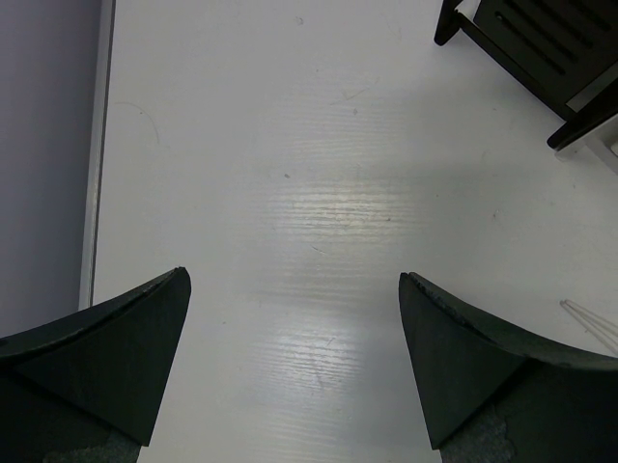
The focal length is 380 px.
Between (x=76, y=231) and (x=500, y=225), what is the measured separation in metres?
0.33

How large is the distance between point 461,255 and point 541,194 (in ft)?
0.20

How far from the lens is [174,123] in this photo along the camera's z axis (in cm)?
29.1

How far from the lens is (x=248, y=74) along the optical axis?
281 millimetres

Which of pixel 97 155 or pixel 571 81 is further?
pixel 97 155

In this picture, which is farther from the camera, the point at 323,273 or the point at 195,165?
the point at 195,165

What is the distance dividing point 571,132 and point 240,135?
0.21 metres

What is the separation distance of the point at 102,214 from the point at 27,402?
26.4 cm

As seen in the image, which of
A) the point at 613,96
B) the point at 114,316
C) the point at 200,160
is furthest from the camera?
the point at 200,160

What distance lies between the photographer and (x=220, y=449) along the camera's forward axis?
0.879 ft

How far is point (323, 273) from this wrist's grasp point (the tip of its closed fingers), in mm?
113

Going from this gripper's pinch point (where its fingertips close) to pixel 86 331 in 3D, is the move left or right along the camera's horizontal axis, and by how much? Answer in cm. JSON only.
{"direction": "left", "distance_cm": 4.4}

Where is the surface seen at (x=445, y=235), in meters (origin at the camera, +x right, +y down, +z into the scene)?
(0.090, 0.001, 0.246)

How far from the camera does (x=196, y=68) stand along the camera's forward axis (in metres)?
0.29

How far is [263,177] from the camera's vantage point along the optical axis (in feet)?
0.90

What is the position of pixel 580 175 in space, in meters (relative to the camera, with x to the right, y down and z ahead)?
(0.170, -0.037, 0.232)

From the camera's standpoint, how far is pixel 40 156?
301 mm

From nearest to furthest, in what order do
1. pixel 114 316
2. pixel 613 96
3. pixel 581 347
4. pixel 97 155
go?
pixel 114 316, pixel 613 96, pixel 581 347, pixel 97 155

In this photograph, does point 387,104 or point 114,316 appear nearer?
point 114,316

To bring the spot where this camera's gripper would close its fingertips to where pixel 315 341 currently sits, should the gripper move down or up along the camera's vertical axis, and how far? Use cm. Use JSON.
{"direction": "down", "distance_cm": 5.6}

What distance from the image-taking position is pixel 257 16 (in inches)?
11.14

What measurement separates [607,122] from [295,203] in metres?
0.18

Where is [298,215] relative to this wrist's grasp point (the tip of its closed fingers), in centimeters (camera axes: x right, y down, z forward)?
(0.0, -3.1, 11.7)

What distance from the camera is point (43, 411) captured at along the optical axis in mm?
70

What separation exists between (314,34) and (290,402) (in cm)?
26.3

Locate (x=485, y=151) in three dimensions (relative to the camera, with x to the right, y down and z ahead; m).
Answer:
(0.115, -0.053, 0.244)

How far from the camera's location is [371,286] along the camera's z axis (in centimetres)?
25.4
